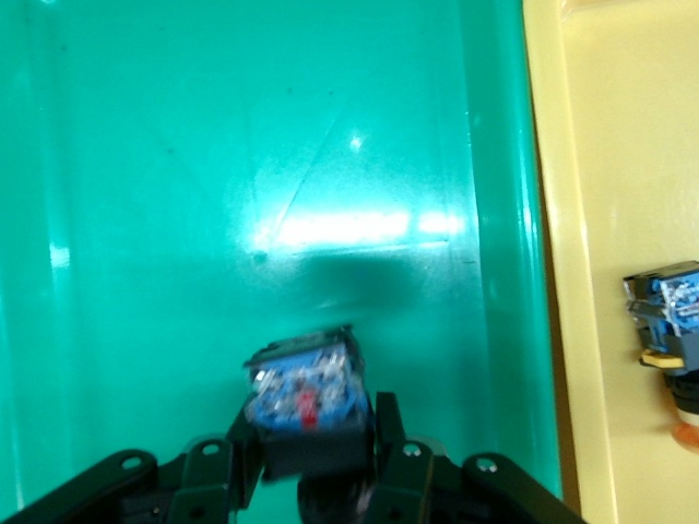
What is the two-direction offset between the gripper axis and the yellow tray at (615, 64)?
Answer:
Right: 13.4 cm, up: 14.8 cm.
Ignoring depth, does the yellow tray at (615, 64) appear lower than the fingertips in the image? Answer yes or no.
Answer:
No.
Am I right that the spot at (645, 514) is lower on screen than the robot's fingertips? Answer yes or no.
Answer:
Yes.
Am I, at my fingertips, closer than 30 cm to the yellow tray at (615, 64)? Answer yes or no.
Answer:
Yes.
